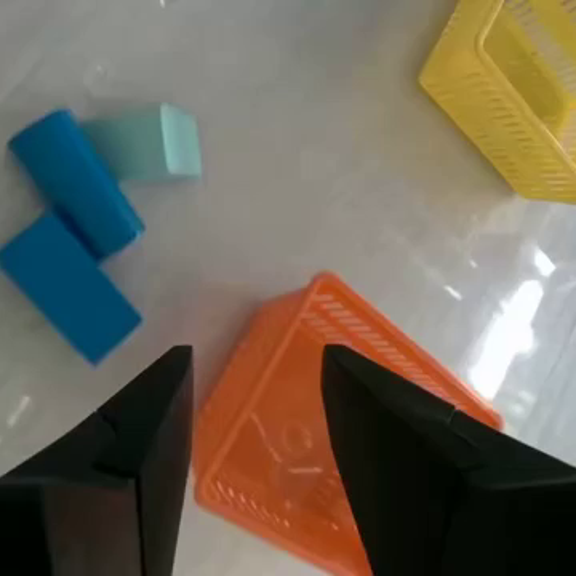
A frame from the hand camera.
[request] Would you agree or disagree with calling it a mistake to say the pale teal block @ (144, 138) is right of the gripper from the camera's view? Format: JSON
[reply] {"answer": "agree"}
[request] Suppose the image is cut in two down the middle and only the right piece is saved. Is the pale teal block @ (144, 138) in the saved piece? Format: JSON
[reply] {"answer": "no"}
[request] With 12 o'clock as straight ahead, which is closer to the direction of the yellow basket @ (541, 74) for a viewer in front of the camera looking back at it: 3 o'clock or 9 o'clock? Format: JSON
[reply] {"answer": "9 o'clock"}
